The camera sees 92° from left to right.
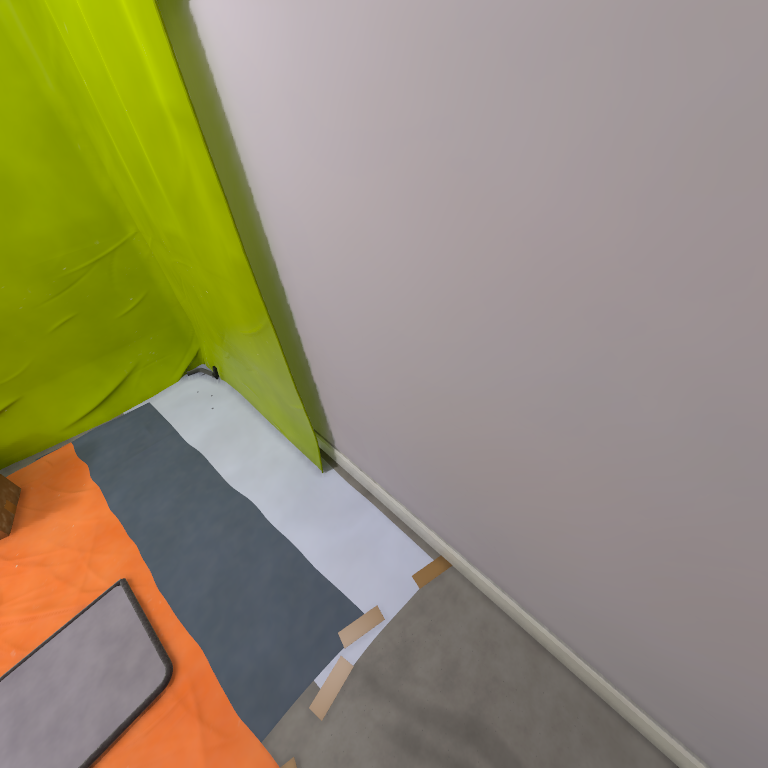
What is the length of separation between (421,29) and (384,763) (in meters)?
1.417

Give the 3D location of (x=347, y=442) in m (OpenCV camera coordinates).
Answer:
(-0.138, 0.221, 1.395)

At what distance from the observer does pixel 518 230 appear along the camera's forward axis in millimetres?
452

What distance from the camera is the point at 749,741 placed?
2.116 ft

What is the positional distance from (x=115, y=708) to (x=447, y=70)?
5.360 ft

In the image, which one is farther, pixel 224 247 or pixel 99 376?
pixel 99 376

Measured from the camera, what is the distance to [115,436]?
190.6 centimetres

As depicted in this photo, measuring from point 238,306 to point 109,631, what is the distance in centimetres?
113.5

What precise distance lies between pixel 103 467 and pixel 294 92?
6.127 ft

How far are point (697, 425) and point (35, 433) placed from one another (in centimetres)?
255.3

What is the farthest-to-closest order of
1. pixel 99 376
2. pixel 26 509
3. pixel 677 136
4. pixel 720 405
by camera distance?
pixel 99 376 > pixel 26 509 > pixel 720 405 > pixel 677 136

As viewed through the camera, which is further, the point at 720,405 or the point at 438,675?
the point at 438,675

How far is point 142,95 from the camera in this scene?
0.954m

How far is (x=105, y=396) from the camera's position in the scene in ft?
6.467

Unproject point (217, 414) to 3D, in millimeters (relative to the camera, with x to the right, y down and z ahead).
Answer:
(-872, 160, 1938)

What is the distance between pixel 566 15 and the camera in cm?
31.7

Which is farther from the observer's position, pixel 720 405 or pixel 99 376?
pixel 99 376

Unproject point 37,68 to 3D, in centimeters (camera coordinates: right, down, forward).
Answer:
(-131.1, -119.3, 140.0)

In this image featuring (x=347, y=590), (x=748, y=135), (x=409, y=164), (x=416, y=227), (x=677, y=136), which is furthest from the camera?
(x=347, y=590)

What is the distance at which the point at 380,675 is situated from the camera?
104.1 centimetres

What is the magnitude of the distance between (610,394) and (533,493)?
308 mm

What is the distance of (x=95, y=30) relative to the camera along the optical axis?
0.911 meters

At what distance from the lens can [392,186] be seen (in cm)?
56.0
